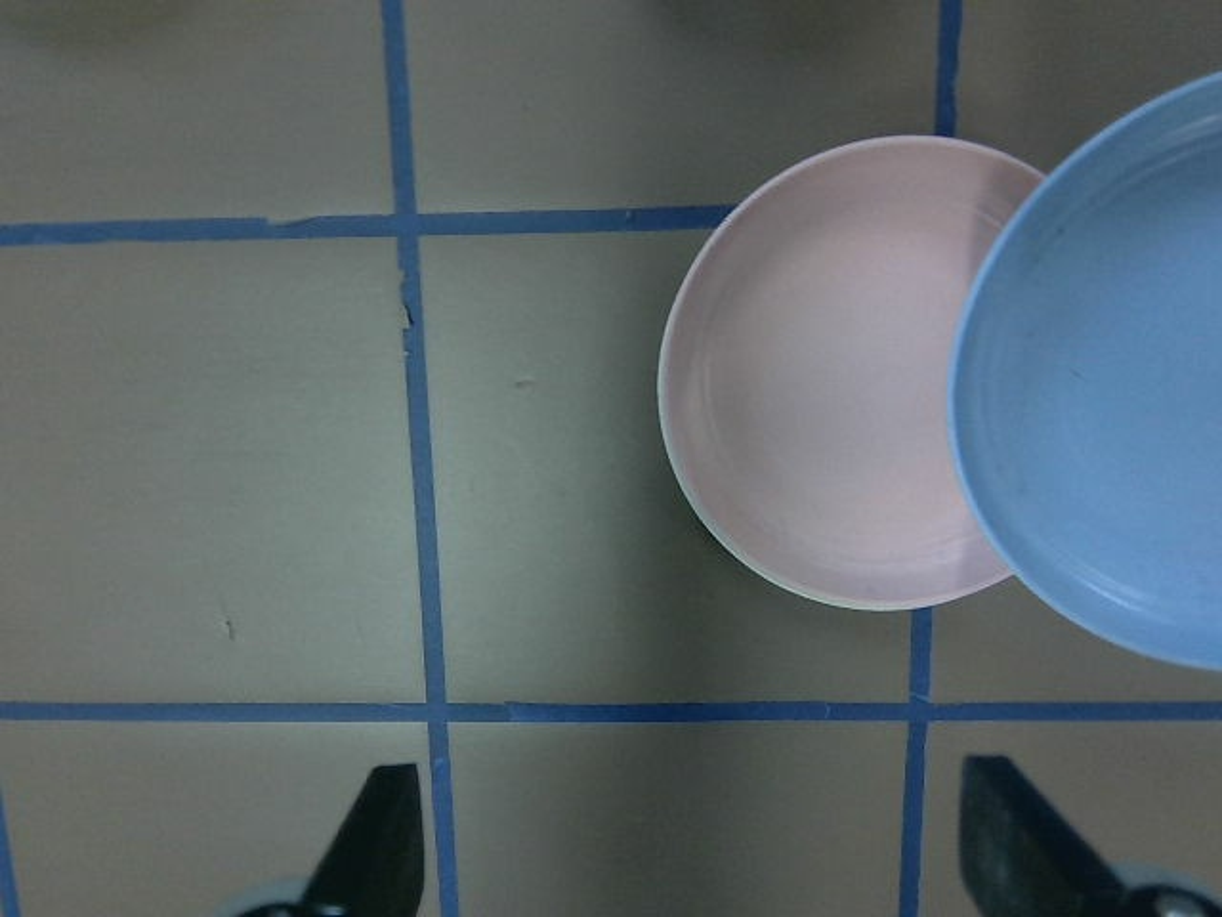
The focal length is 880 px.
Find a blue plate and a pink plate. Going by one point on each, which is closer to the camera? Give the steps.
Blue plate: pixel (1119, 383), depth ~ 36.0 cm
Pink plate: pixel (823, 383), depth ~ 41.3 cm
Compare the depths: 36.0 < 41.3
Answer: blue plate
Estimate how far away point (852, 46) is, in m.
0.390
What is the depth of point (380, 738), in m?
0.459
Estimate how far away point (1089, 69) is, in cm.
38.7
